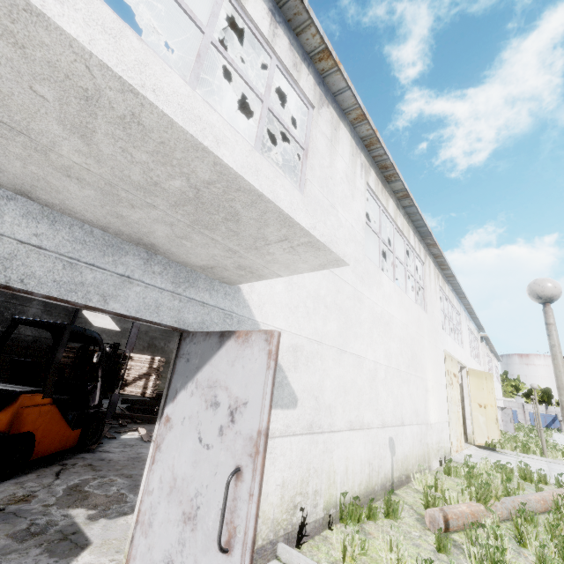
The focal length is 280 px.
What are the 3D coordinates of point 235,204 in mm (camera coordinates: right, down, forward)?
(-280, -471, 1704)

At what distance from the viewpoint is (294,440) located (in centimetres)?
381

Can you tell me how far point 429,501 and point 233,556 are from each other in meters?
5.41

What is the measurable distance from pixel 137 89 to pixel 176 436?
7.66ft

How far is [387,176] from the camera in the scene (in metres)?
8.31

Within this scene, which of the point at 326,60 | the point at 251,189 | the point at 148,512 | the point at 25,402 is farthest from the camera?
the point at 326,60

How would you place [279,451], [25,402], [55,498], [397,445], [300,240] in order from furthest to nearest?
[397,445] > [25,402] > [55,498] > [279,451] > [300,240]

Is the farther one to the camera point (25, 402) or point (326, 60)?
point (326, 60)

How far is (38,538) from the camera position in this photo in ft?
9.64

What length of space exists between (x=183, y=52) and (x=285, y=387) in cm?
693

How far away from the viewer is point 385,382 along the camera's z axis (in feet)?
21.4

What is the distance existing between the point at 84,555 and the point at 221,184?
3815mm

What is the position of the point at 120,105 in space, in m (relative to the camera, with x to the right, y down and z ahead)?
(-0.66, -0.72, 1.15)

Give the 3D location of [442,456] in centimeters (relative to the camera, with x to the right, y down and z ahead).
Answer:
(549, 598, 963)

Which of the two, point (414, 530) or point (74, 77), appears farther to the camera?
point (414, 530)

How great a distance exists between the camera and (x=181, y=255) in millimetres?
2566

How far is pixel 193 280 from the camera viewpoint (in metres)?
2.89

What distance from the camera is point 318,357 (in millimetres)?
4496

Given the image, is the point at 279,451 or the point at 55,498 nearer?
the point at 279,451

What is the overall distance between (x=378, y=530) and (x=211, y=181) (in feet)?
17.8

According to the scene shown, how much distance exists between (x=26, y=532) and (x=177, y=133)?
440 cm

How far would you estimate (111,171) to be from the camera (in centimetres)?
155

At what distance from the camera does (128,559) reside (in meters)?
2.21
